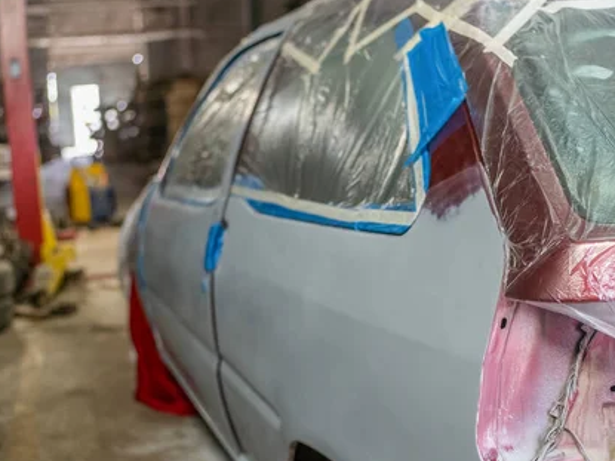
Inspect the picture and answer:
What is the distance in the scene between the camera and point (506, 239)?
4.59ft

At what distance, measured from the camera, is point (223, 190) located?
111 inches

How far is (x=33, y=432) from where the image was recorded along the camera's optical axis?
414 centimetres

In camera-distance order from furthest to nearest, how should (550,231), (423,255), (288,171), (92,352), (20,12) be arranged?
(20,12), (92,352), (288,171), (423,255), (550,231)

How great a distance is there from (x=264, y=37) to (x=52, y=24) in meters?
15.4

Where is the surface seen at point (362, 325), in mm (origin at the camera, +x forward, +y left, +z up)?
(1758, -114, -197)

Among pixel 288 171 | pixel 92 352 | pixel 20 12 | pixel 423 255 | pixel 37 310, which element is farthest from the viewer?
pixel 20 12

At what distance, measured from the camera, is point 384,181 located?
73.0 inches

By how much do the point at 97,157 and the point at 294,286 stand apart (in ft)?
54.8

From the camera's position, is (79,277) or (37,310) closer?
(37,310)

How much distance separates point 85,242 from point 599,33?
10.3 metres

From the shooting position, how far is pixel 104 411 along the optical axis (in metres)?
4.39

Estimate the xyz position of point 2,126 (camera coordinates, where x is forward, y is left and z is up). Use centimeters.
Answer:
(1091, 387, 132)

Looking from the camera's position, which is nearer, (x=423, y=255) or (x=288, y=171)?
(x=423, y=255)

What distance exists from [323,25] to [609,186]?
1.27 meters

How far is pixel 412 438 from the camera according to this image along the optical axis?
5.13 feet

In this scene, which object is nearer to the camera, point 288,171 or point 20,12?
point 288,171

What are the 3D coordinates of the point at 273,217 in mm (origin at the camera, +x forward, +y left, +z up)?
(2364, 95, 37)

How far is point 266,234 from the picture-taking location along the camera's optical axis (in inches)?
93.8

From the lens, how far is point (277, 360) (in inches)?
86.3

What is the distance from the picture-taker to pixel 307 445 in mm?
2055

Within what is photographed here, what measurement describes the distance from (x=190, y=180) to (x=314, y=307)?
1575 millimetres

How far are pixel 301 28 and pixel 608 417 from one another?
5.33ft
